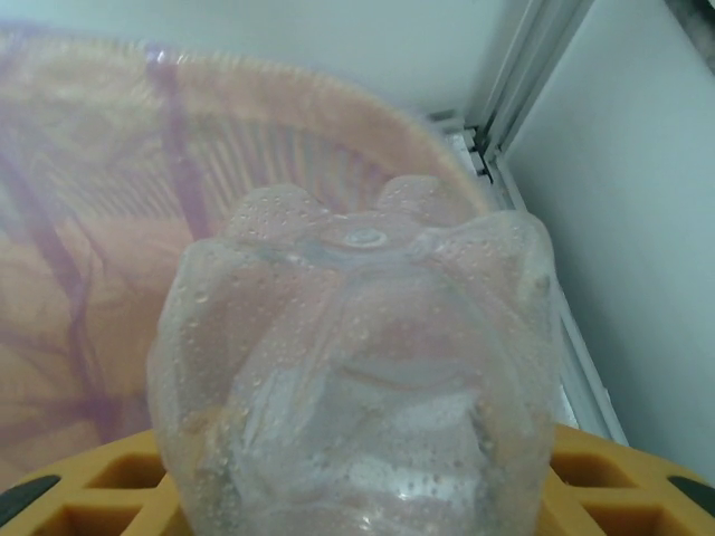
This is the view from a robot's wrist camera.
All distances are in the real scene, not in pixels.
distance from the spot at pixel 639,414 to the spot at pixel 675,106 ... 33.3 cm.
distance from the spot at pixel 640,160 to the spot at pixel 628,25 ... 11.6 cm.
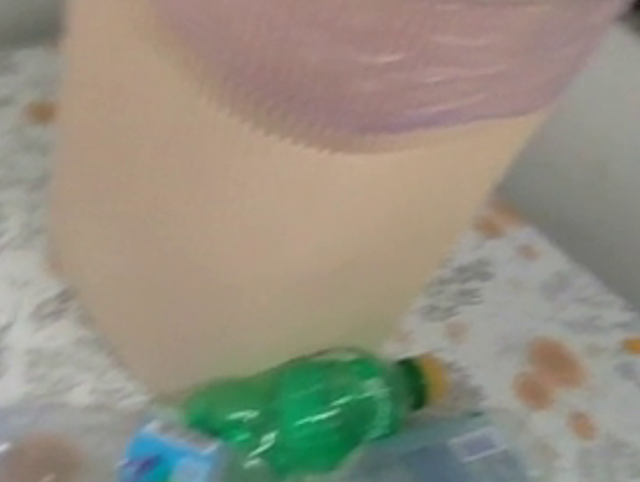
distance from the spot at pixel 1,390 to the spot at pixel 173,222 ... 13.6 cm.
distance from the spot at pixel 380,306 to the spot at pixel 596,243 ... 43.5 cm.
